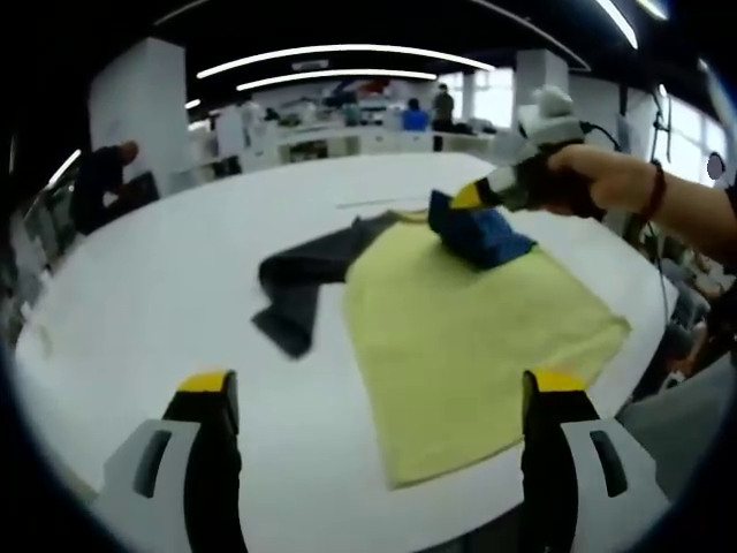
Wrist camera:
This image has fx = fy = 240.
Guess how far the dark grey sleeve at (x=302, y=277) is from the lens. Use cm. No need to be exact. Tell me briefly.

I'd say 31 centimeters.

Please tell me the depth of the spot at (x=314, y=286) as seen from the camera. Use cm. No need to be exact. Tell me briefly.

Looks like 31 centimeters.

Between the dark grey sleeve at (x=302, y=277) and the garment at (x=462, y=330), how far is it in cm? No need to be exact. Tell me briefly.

I get 21 centimeters.

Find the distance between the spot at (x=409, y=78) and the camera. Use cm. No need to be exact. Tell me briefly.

About 478 centimeters.

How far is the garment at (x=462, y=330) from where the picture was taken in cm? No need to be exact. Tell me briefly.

About 25 centimeters from the camera.

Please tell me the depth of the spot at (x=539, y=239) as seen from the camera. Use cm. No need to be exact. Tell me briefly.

About 41 centimeters.

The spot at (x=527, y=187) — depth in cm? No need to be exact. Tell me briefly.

Roughly 21 centimeters from the viewpoint.

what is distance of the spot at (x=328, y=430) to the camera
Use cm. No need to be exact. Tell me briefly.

Its depth is about 17 centimeters.

